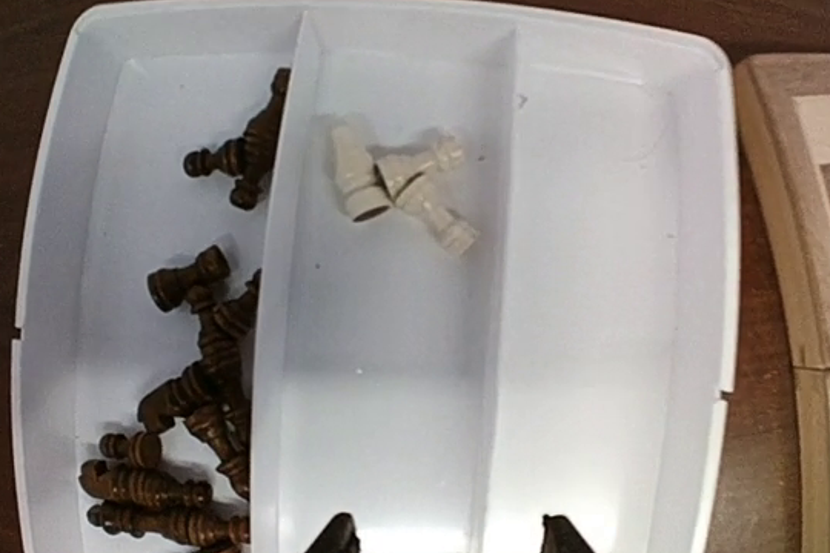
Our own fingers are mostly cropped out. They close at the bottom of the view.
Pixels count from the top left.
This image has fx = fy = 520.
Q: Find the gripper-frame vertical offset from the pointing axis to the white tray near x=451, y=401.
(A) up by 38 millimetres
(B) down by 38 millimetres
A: (B) down by 38 millimetres
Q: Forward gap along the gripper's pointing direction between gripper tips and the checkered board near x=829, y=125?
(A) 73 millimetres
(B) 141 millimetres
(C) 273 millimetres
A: (B) 141 millimetres
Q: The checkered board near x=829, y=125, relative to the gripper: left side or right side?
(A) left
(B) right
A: (B) right
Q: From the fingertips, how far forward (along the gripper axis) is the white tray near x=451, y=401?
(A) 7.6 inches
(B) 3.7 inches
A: (B) 3.7 inches
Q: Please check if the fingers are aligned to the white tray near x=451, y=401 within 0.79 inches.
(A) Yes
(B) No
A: (B) No
